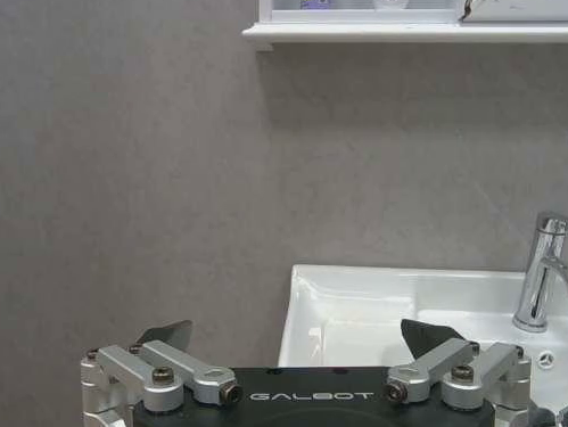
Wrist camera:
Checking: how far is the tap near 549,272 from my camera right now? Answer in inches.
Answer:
27.3 inches
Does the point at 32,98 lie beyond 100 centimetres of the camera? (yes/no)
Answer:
No
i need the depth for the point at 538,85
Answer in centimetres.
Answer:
72.2 centimetres
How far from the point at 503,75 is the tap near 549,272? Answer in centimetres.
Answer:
31.7 centimetres
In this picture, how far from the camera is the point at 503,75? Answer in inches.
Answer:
28.4 inches
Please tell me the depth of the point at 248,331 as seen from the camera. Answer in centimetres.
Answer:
85.8 centimetres
